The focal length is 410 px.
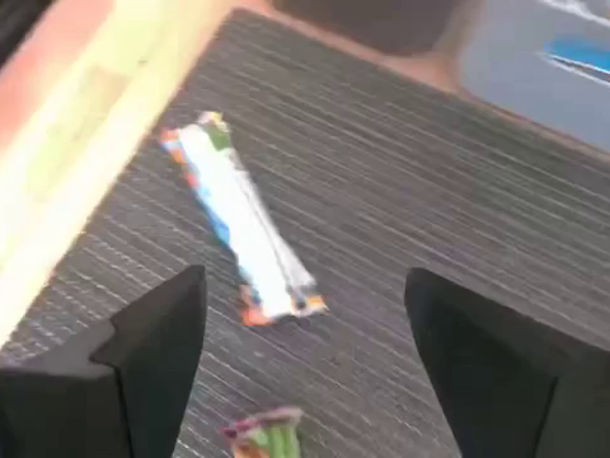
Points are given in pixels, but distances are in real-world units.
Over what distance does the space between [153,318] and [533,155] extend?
9.54 inches

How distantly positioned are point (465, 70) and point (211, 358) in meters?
0.210

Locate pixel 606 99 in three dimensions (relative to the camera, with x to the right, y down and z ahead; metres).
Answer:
(0.143, -0.061, 0.207)

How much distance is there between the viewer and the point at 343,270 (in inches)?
8.88

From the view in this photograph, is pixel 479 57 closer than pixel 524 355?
No

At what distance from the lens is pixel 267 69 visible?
26.3 centimetres

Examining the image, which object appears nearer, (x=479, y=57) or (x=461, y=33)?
(x=479, y=57)

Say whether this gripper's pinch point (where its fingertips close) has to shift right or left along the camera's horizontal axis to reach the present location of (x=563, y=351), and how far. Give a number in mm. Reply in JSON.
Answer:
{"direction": "right", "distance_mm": 40}

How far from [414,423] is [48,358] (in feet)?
0.616

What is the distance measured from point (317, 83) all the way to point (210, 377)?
18.5 cm

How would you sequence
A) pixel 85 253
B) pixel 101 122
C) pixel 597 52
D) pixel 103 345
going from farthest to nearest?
pixel 101 122 → pixel 85 253 → pixel 597 52 → pixel 103 345

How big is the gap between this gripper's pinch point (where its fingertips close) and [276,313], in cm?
9.5

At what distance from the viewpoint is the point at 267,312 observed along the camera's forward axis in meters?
0.200

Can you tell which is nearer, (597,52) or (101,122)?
(597,52)

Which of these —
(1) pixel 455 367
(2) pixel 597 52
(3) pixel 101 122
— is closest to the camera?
(1) pixel 455 367

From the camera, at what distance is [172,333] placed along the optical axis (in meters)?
0.079

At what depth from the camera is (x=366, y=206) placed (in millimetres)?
237

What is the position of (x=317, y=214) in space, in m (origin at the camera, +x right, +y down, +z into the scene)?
(0.006, -0.008, 0.234)

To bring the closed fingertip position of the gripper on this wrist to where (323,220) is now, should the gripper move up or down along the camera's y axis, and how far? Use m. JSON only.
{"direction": "up", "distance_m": 0.023}

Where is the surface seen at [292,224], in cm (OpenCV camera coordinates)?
(-0.7, -0.2, 23.2)

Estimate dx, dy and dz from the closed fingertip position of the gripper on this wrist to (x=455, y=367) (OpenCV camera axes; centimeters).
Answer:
(3.0, 1.0, -2.3)

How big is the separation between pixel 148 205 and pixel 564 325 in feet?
0.765

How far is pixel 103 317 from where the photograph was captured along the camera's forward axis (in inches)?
8.29

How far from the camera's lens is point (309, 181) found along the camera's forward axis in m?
0.240

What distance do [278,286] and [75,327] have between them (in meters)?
0.112

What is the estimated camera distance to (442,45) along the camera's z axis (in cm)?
26.8

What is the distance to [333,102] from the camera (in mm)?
256
